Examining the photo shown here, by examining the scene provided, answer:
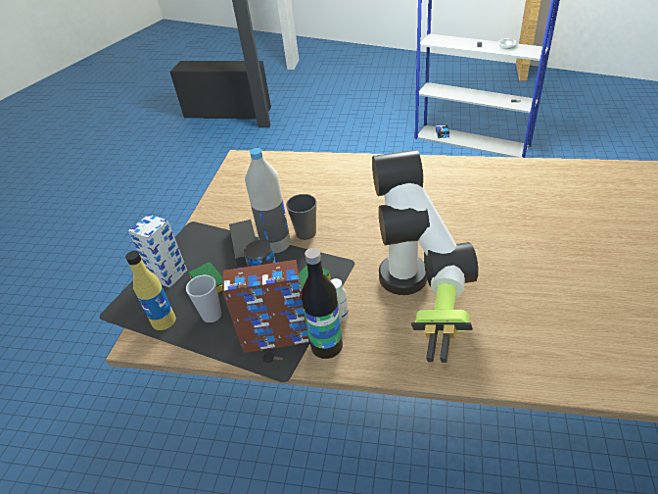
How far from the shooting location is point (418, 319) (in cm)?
112.0

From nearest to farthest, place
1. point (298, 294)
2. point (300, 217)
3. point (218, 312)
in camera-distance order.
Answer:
point (298, 294), point (218, 312), point (300, 217)

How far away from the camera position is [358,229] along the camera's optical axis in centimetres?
151.8

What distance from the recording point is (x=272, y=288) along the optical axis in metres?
1.090

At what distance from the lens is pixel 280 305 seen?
1.127 m

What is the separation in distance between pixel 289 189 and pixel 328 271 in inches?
17.67

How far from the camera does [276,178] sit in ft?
4.384

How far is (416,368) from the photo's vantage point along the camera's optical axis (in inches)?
45.24

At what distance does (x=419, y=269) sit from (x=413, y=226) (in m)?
0.183

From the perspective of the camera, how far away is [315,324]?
1.110 m

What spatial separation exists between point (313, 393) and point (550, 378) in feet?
3.311

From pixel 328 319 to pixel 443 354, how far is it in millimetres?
250

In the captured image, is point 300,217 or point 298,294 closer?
point 298,294

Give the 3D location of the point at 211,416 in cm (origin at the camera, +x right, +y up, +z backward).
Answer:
(-42.6, -61.5, -188.4)

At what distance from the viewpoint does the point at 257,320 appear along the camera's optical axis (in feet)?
3.773

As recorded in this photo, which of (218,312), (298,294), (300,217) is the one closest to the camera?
(298,294)

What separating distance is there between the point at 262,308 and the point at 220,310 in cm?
22.6

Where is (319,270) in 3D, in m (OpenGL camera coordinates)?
(-0.019, -0.046, -1.034)

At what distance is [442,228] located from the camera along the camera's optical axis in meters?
1.191

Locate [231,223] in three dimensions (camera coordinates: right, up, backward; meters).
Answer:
(-0.291, 0.069, -1.540)

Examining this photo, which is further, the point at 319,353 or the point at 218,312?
the point at 218,312

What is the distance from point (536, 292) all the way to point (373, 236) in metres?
0.468
